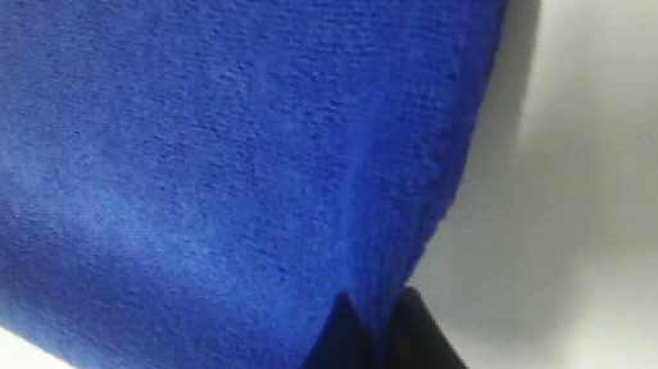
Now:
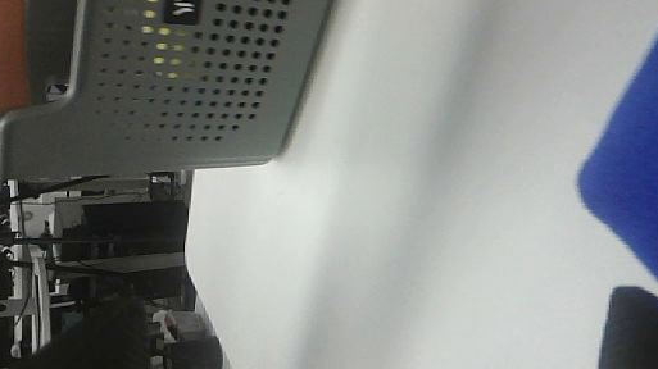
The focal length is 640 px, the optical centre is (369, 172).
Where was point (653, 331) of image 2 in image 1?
on the gripper
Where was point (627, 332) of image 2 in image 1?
on the gripper
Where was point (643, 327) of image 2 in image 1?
on the gripper
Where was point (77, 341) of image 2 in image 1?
on the gripper
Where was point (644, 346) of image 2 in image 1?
on the gripper
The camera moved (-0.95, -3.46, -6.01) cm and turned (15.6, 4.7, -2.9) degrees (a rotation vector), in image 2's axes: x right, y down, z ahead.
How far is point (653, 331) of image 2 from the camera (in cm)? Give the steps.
Match in image 1: it moves with the camera, so can't triangulate
Depth by eye: about 10.1 cm
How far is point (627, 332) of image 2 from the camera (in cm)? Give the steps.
Match in image 1: it moves with the camera, so can't triangulate
Depth by eye: about 11.0 cm
